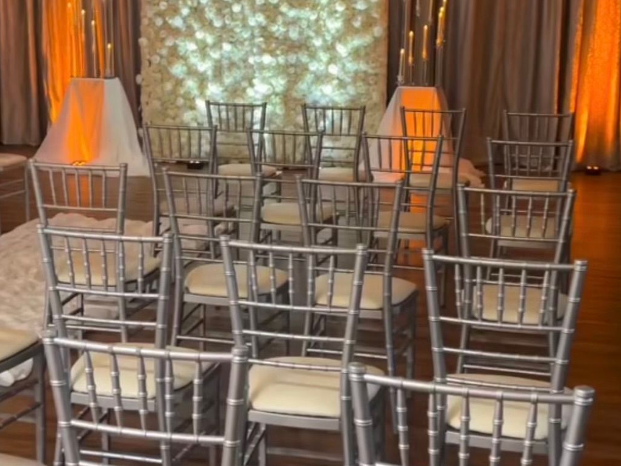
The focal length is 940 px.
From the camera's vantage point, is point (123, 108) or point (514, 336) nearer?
point (514, 336)

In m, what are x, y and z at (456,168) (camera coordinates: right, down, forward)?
(0.76, -0.34, 4.93)

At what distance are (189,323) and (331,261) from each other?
194 centimetres

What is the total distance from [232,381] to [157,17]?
763cm

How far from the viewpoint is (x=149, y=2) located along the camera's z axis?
8.66 metres

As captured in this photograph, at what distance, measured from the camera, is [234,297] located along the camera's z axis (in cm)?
238

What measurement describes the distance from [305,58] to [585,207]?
116 inches

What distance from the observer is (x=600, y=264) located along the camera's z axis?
5.35m

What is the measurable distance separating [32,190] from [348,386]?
5586mm

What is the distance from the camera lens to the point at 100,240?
240 centimetres

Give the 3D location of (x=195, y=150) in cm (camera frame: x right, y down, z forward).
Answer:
(-109, -78, 887)

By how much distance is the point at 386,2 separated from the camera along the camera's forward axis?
8301 millimetres

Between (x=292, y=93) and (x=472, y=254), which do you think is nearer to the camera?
(x=472, y=254)

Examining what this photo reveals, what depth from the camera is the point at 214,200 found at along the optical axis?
4.06 m

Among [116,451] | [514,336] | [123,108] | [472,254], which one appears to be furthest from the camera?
[123,108]

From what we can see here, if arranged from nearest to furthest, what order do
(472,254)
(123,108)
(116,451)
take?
1. (116,451)
2. (472,254)
3. (123,108)

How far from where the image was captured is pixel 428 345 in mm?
3971

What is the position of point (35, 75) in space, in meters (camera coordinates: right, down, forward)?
(-2.91, -1.66, 9.80)

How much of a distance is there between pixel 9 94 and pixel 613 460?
8.31 metres

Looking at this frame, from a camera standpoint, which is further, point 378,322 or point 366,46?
point 366,46

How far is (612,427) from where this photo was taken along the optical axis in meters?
3.18

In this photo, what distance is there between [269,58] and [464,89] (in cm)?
188

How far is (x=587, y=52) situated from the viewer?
8.77 metres
